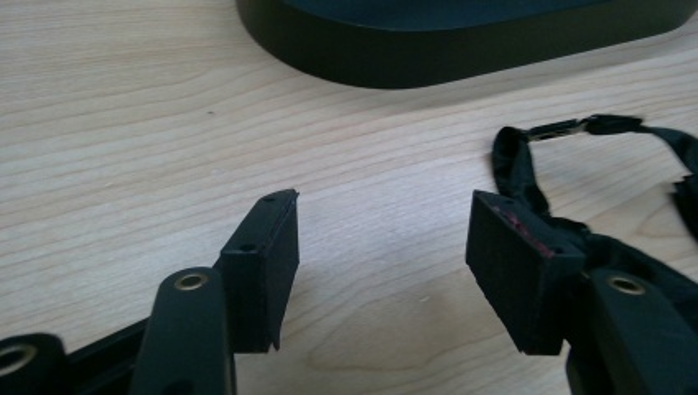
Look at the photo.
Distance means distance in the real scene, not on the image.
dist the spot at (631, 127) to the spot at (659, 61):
9.9 centimeters
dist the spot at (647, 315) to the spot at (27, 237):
16.2 centimeters
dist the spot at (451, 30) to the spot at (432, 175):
5.8 centimeters
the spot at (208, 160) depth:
13.5 centimeters
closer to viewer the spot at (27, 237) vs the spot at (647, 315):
The spot at (647, 315)
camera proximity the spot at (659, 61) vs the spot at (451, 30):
The spot at (451, 30)
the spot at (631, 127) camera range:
12.7 centimeters
